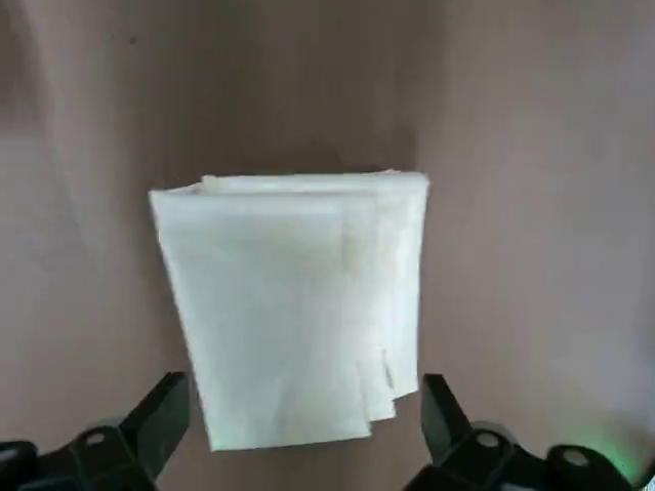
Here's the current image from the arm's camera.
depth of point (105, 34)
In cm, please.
Around 26.5 centimetres
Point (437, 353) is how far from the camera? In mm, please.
Around 434 millimetres
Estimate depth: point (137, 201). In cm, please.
Around 29.9 centimetres
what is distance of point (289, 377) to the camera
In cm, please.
Around 32.7 centimetres
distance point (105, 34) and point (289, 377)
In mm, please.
Around 283 millimetres
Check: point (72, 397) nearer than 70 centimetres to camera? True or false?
True
